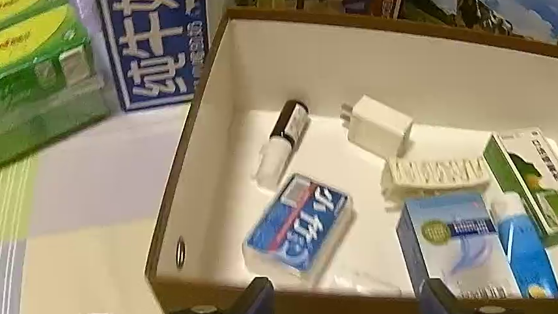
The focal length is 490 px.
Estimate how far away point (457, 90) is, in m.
0.442
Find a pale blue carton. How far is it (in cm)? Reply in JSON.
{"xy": [455, 245], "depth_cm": 34.4}
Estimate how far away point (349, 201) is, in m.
0.377
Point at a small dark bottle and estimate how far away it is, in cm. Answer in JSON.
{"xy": [289, 131], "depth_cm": 42.1}
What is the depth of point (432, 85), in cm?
43.6
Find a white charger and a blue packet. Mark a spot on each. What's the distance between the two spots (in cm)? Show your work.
White charger: at (380, 128), depth ≈ 41.8 cm
Blue packet: at (299, 228), depth ≈ 34.8 cm
Offset across the image ≈ 10.1 cm
Depth offset = 41.8 - 34.8 = 7.0 cm
Straight-line distance = √(offset across the image² + depth offset²) = √(10.1² + 7.0²) = 12.3 cm
